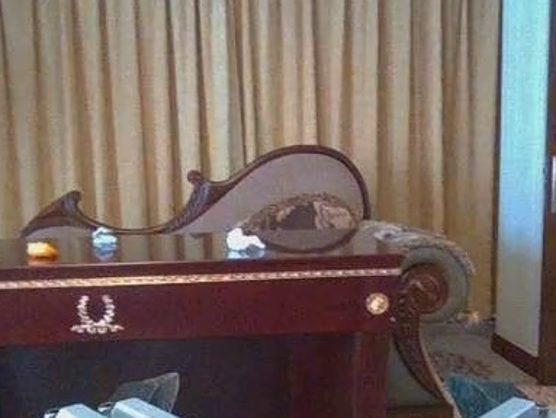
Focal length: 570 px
Question: Please identify which of point (x=492, y=214) and point (x=219, y=246) is nearest the camera.
1: point (x=492, y=214)
2: point (x=219, y=246)
Answer: 2

Question: Figure out whether point (x=240, y=97) or point (x=18, y=366) is nearer the camera.
1: point (x=18, y=366)
2: point (x=240, y=97)
Answer: 1

Question: Point (x=532, y=161) — depth?
1: 1.39 metres
2: 2.54 metres
Answer: 2

Question: Need to know if point (x=325, y=151) is further from the camera than point (x=151, y=151).
1: No
2: Yes
Answer: 1

